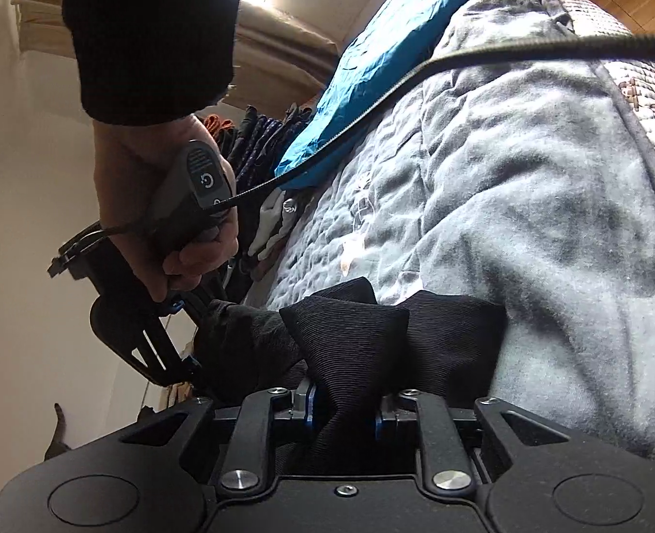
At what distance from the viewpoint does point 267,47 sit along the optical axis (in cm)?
122.6

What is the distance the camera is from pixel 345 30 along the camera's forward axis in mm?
1176

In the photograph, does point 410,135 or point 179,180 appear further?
point 410,135

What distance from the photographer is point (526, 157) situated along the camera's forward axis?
15.5cm

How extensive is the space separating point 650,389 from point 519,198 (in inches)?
4.17

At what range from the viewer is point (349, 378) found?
12.1cm

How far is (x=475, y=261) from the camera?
15.3cm

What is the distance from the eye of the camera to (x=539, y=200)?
0.456ft

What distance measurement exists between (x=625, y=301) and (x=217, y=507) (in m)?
0.13

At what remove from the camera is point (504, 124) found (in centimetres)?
18.0

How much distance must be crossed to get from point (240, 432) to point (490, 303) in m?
0.11

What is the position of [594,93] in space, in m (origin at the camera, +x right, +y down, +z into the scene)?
(0.138, -0.095, 0.138)

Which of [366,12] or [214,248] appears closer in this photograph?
[214,248]

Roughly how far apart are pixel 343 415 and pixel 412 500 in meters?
0.06

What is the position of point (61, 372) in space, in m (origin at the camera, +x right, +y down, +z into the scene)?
(-1.380, 0.510, 1.447)

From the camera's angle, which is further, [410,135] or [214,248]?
[410,135]

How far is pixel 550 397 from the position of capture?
0.319ft

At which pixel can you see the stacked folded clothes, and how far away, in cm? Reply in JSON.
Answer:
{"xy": [260, 133], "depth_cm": 74.0}
